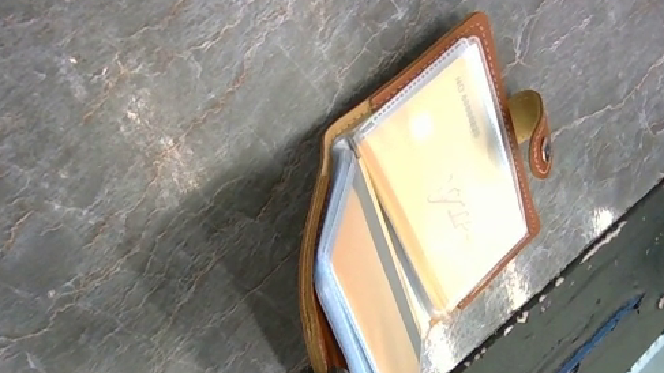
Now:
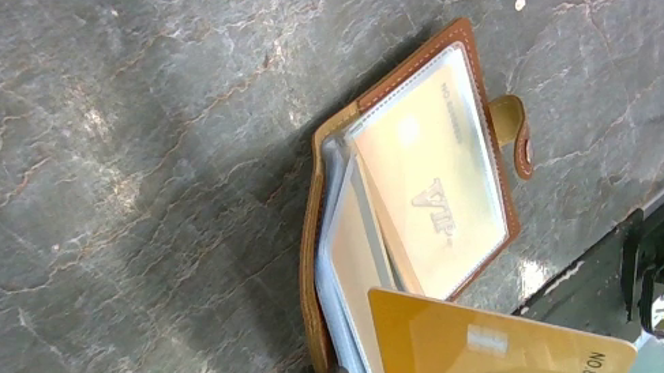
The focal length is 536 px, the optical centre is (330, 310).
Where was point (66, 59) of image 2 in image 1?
[32, 114]
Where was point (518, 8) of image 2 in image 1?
out of view
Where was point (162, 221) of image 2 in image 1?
[153, 252]
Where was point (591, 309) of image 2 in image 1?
[639, 270]
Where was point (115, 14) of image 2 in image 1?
[74, 61]
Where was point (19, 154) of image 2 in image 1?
[3, 212]
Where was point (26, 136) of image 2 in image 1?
[6, 195]
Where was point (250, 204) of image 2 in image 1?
[240, 222]
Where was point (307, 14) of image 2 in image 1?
[276, 20]
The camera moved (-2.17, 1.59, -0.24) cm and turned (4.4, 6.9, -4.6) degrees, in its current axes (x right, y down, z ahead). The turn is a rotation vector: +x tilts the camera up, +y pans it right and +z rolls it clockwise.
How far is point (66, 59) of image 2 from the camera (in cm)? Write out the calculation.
Match in image 1: (32, 114)
Lens distortion: small
Corrected for the turn = (32, 114) rotated by (-4.4, -6.9, 4.6) degrees = (-32, 120)
Parallax in x = -32 - 66 = -98 px
Pixels from centre = -32 - 330 = -362 px
Depth = (focal length * move right - pixels from centre * move ahead) / parallax = (536 * (-2.17) - (-362) * (-0.24)) / (-98) = (-1163.12 - 86.88) / (-98) = -1250 / (-98) = 12.8 cm
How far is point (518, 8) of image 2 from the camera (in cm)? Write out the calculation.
Match in image 1: out of view, so can't triangulate
Depth by eye ~ 22.6 cm
